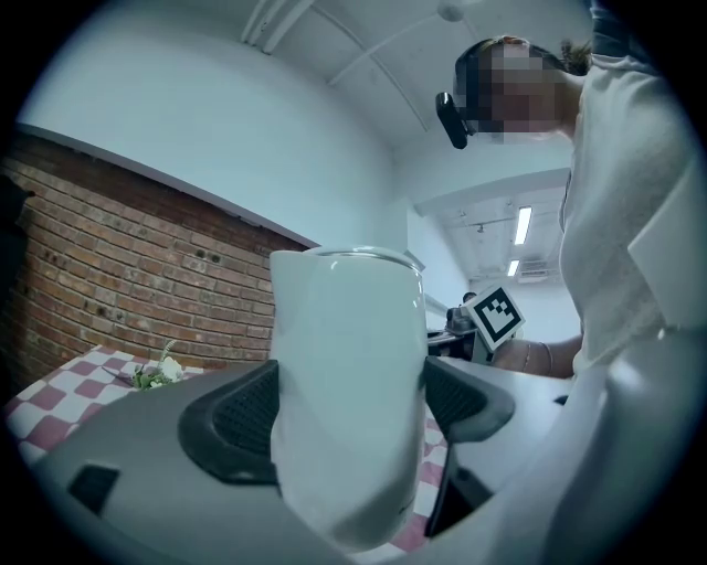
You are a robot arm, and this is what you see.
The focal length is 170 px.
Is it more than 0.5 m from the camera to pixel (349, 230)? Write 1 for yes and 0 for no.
1
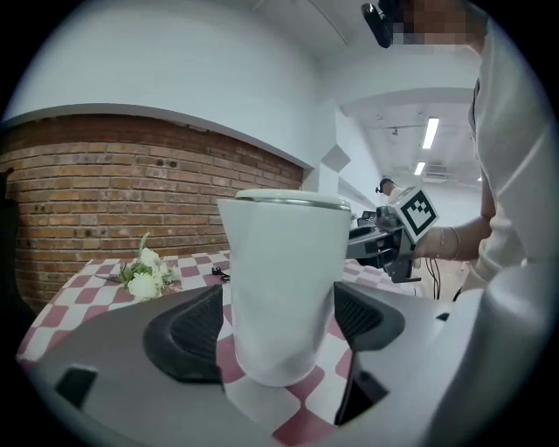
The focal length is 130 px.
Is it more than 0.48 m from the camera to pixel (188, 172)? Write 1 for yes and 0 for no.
1
